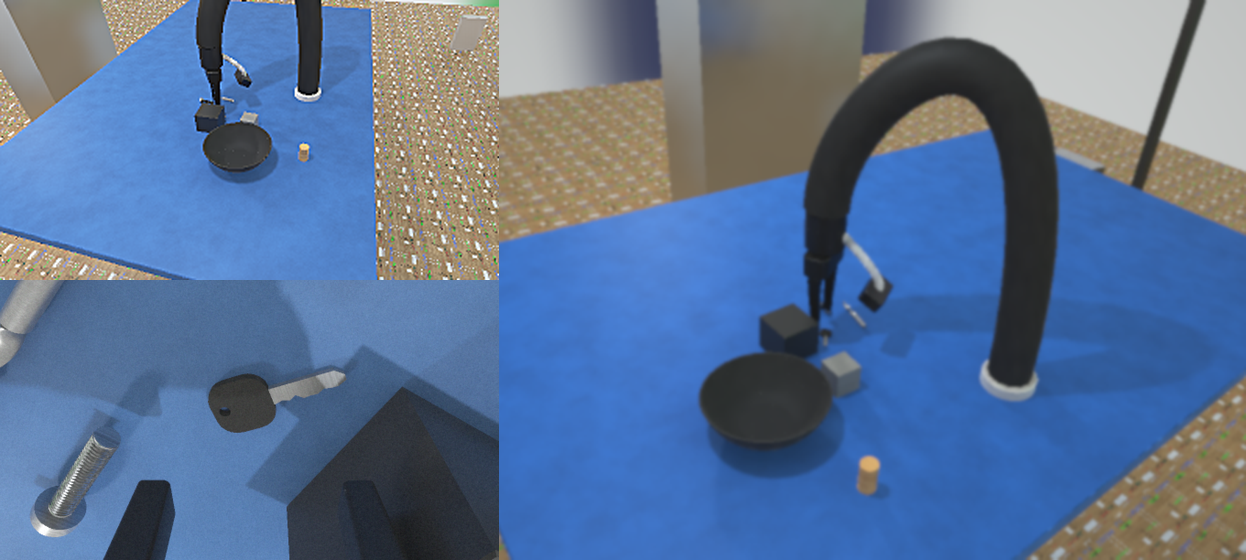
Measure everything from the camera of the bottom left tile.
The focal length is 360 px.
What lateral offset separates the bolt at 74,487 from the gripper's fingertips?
For the bolt at 74,487: 6.6cm left.
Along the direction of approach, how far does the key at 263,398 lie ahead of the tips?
Roughly 3.2cm ahead of the tips.
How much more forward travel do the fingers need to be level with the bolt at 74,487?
2.2cm along the approach axis.
